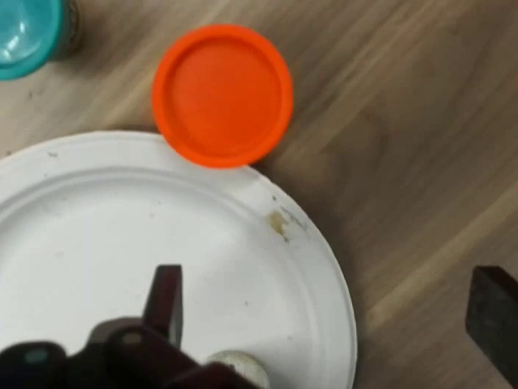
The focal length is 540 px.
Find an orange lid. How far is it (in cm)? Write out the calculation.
Position in the image: (224, 95)
Opposite edges: (222, 24), (222, 167)
Size in the image = 167 − 24 = 143 px
Actual size ≈ 5.0 cm
Distance = focal length × actual size / size in the image = 540 × 5.0 / 143 = 18.9 cm
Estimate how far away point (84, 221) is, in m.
0.259
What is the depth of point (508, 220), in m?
0.261
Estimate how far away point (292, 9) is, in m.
0.237
